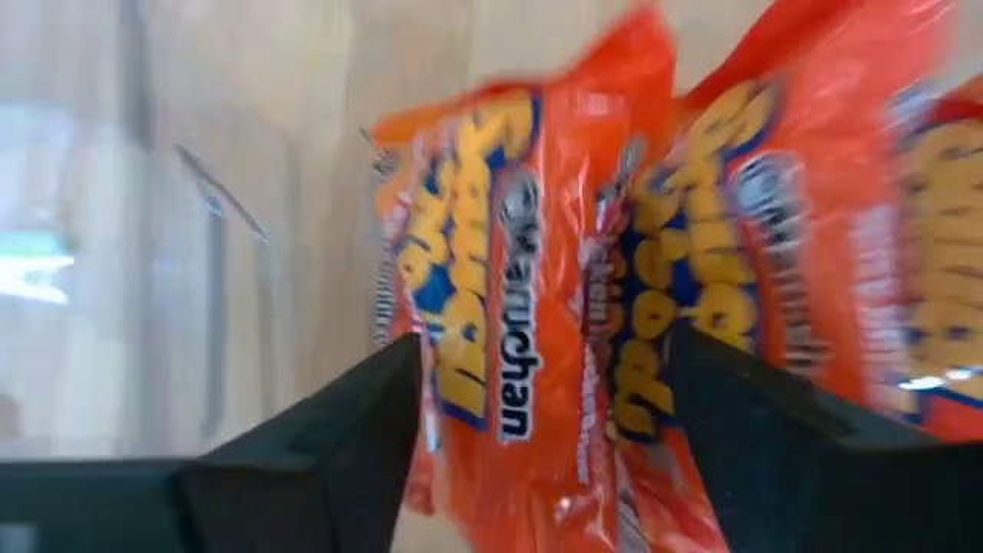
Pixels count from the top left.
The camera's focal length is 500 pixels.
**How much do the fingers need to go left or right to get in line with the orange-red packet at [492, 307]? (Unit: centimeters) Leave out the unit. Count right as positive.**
-1.0

